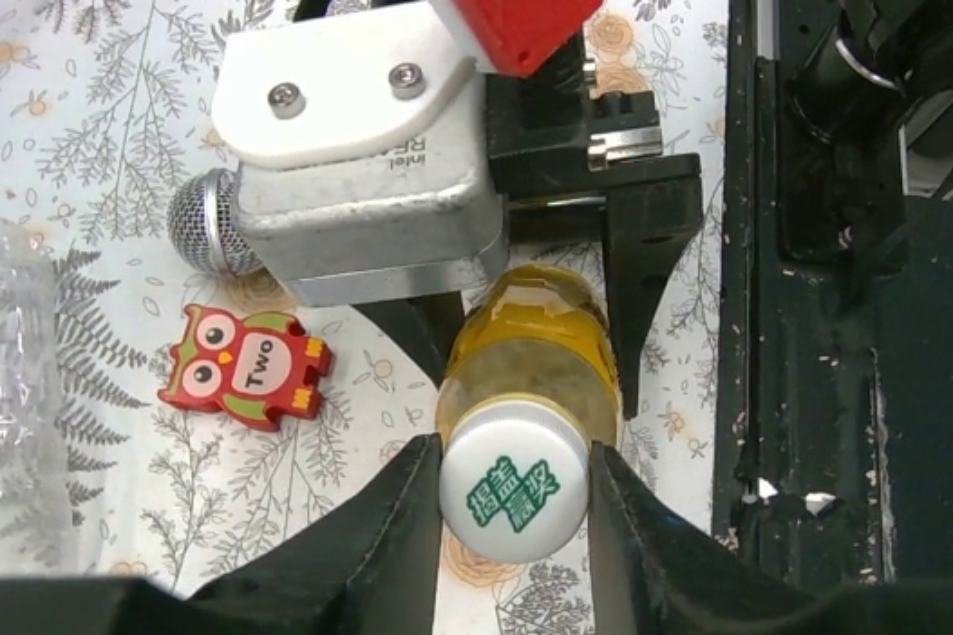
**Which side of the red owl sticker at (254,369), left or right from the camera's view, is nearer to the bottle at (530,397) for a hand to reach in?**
Right

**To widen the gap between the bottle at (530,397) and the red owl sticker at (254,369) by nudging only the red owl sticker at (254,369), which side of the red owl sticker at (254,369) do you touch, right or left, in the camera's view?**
Right

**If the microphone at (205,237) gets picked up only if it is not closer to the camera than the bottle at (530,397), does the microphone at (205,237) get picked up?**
Yes

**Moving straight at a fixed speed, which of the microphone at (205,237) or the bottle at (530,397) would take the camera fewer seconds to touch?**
The bottle

